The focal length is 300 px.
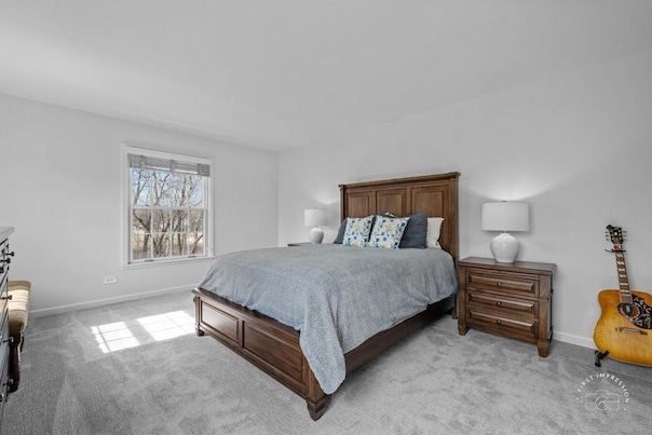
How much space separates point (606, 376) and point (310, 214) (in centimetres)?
350

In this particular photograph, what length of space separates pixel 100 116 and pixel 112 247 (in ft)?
5.48

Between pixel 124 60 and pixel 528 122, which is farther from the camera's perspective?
pixel 528 122

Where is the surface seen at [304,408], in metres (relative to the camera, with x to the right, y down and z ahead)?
(-0.13, 1.14, 1.75)

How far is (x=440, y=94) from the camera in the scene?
3.21 m

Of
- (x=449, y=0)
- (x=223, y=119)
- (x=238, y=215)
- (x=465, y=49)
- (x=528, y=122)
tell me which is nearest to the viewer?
(x=449, y=0)

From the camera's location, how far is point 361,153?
4.43 meters

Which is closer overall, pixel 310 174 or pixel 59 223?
pixel 59 223

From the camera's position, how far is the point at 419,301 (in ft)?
8.48

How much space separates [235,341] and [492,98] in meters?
3.45

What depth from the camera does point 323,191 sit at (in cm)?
494

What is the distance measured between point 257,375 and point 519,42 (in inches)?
123

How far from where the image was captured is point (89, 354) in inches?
92.5

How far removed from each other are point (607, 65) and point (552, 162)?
857mm

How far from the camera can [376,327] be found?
211 cm

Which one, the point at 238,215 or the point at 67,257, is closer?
the point at 67,257

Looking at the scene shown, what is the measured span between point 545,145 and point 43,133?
17.4 feet

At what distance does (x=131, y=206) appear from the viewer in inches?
155

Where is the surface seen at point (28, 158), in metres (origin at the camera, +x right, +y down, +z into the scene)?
(-3.29, -0.65, 3.21)

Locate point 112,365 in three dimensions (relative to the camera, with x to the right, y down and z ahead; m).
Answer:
(-1.62, 1.12, 2.19)

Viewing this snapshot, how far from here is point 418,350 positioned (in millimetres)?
2520

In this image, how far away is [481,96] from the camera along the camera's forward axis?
3.27 metres

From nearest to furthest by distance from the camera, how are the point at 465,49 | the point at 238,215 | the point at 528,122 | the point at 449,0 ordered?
1. the point at 449,0
2. the point at 465,49
3. the point at 528,122
4. the point at 238,215
